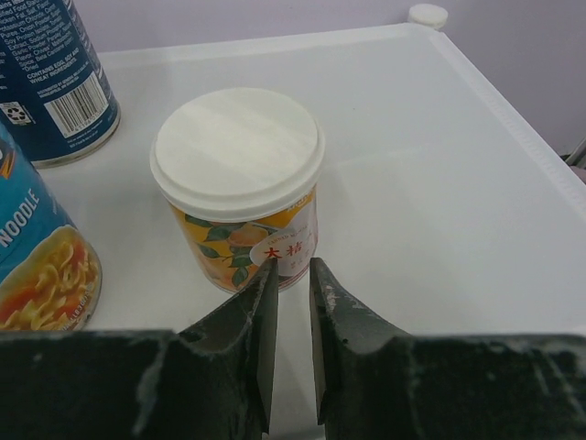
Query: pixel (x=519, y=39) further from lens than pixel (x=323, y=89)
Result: Yes.
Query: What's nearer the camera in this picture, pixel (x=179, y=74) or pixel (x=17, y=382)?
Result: Pixel (x=17, y=382) sits closer.
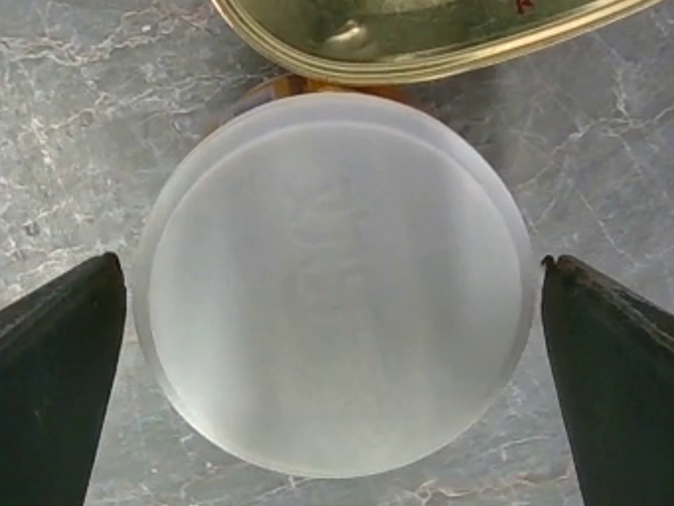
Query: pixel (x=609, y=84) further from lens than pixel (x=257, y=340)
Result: Yes.
